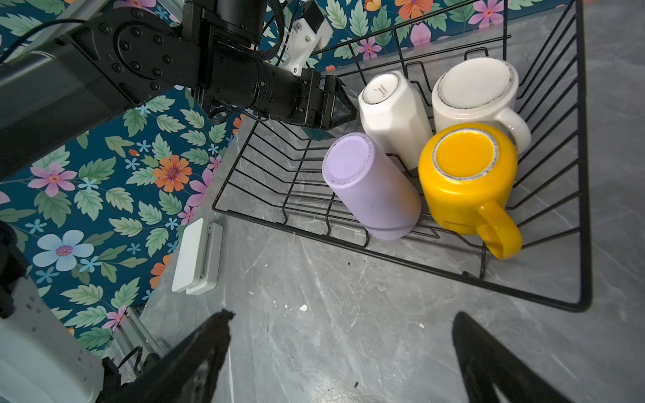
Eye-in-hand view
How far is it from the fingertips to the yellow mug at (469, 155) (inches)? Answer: ~6.8 inches
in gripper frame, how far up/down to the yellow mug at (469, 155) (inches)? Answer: 1.1 inches up
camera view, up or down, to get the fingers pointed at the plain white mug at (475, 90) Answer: Up
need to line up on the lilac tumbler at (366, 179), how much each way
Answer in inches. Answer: 1.1 inches to the right, 0.2 inches up
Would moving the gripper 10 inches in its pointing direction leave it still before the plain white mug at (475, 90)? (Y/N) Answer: N
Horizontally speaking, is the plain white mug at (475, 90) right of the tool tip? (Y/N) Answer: Y
